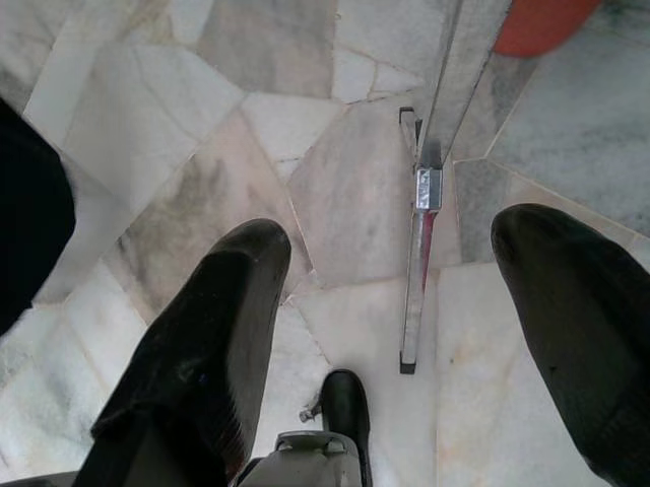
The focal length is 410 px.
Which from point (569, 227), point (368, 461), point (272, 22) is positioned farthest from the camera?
point (272, 22)

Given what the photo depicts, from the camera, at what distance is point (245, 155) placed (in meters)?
0.703

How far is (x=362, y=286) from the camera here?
64.1cm

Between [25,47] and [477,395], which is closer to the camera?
[477,395]

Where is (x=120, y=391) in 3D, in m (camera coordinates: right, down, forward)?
(-0.032, 0.024, 0.062)

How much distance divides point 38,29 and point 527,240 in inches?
42.00

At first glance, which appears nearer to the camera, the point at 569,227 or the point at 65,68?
the point at 569,227

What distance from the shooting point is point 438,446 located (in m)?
0.596

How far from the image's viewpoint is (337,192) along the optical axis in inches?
26.36

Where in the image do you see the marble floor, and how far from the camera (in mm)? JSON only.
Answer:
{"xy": [344, 182], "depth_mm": 670}

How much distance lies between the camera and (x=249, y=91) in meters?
0.721

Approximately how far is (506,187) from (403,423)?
392 millimetres

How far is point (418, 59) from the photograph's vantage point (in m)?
0.681

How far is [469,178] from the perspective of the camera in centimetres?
64.4

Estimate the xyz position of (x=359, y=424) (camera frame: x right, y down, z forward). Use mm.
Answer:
(45, 267, 583)

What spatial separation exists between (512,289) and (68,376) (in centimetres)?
79.6

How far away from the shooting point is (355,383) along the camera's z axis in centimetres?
61.2

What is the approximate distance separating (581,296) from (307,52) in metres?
0.733
